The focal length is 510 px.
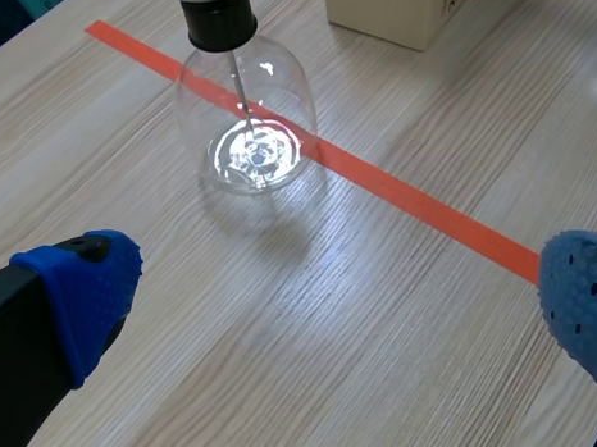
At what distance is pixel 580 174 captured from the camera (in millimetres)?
341

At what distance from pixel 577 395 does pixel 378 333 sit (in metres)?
0.113

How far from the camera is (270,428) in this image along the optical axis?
286 mm

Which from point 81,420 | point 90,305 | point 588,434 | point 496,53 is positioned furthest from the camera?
point 496,53

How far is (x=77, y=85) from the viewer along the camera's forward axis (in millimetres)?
463

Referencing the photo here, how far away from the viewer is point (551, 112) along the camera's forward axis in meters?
0.372

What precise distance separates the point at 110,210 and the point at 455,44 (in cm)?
31.0

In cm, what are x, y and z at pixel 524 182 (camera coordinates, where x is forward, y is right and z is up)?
(34.5, 15.5, 2.8)

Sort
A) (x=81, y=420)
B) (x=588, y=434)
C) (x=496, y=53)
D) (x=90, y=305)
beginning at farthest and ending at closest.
(x=496, y=53) → (x=81, y=420) → (x=588, y=434) → (x=90, y=305)

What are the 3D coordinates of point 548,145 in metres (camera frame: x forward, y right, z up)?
(0.357, 0.178, 0.056)

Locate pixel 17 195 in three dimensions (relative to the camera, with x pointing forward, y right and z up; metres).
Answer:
(0.405, -0.227, 0.023)

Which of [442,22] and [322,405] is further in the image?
[442,22]

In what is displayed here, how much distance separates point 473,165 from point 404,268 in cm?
9.5

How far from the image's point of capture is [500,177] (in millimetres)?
350

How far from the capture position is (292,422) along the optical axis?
286 mm

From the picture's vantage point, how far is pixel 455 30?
430 millimetres

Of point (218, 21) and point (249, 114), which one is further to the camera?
point (249, 114)

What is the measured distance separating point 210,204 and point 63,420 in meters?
0.171

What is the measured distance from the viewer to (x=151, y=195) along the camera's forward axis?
0.385m

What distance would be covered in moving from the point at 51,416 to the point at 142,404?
0.191ft

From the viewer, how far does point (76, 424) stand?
30.3cm

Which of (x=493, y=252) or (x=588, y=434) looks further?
(x=493, y=252)

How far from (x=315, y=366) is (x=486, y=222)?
14.7cm
